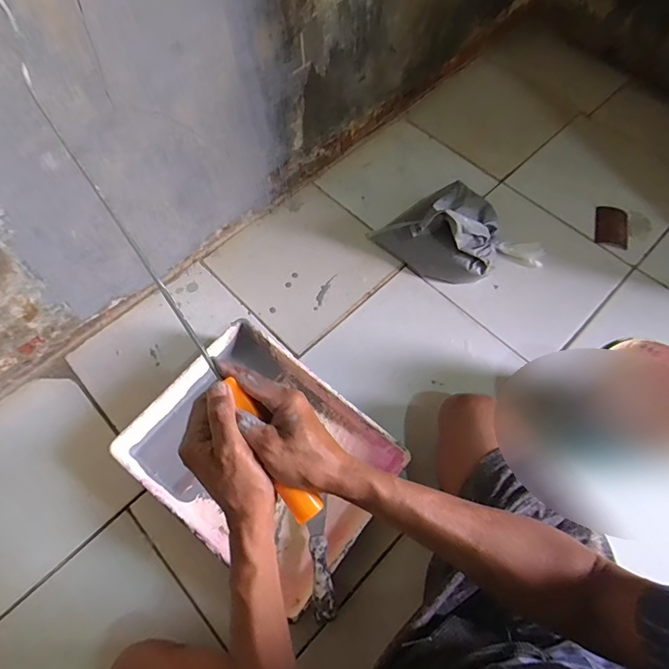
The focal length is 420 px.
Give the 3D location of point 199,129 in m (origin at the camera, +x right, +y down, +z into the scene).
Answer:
(-0.216, -0.329, 0.671)

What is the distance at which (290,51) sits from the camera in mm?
697

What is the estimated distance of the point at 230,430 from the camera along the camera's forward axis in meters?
0.33

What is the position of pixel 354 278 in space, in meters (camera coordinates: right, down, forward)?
(0.040, -0.113, 0.844)

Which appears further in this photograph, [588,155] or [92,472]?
[588,155]

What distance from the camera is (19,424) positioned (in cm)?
70.2

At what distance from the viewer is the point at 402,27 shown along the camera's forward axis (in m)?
0.86

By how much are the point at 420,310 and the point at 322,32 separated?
1.682ft

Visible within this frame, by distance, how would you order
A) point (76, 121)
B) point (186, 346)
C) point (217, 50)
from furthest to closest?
1. point (186, 346)
2. point (217, 50)
3. point (76, 121)

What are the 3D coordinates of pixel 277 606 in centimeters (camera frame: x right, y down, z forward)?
(-4.4, 20.9, 32.2)

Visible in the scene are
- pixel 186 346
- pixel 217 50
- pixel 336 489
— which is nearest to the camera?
pixel 336 489

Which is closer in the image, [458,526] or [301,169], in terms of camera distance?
[458,526]

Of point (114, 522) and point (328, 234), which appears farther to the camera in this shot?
point (328, 234)

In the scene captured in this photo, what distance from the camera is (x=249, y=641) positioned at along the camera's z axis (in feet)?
0.98

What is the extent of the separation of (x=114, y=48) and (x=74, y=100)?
0.265 feet

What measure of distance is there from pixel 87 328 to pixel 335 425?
0.50m

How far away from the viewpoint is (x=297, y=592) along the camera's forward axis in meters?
0.58

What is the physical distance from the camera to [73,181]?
1.942 feet

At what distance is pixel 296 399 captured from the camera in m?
0.35

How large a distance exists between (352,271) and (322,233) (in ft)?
0.39

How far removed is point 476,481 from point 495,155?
3.375 feet

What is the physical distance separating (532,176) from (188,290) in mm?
917

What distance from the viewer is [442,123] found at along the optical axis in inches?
46.03
